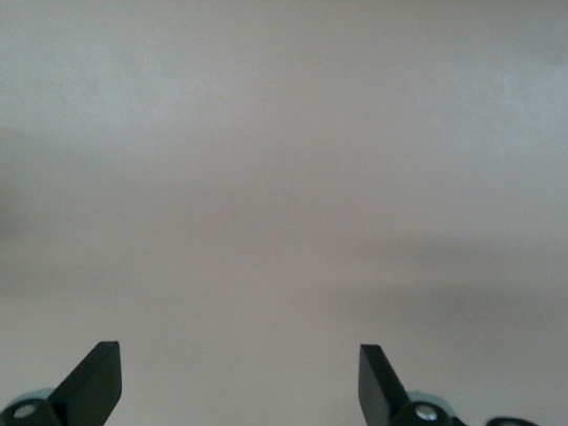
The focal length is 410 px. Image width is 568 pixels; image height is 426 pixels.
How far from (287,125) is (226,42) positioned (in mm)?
139

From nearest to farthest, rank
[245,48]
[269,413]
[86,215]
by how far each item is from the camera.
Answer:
[245,48], [86,215], [269,413]

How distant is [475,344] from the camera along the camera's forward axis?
607 millimetres

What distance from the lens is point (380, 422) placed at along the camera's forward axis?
4.93 inches

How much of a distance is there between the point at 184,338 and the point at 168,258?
4.92 inches

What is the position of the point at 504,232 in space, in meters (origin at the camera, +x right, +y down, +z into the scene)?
(0.311, 0.027, 0.581)

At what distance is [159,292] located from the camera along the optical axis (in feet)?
1.965

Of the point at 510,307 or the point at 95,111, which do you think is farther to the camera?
the point at 510,307

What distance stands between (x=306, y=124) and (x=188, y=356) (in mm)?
386

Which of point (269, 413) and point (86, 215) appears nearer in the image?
point (86, 215)

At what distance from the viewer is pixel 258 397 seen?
2.043 feet

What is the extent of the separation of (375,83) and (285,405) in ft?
1.615

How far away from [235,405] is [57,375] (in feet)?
0.926

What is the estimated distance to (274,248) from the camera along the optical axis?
58.7 cm

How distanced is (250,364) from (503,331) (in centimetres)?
37.6

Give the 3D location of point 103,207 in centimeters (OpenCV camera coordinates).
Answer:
(-26.2, -0.8, 58.0)

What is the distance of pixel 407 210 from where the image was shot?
577 mm

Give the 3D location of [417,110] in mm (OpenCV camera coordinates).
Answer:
(182, -140, 556)

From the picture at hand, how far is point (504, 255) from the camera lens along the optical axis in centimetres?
58.6

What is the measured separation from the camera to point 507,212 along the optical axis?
0.577 m

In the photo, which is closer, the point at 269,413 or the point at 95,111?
the point at 95,111

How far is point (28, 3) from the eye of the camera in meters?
0.539

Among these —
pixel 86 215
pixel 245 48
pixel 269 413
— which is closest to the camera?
pixel 245 48
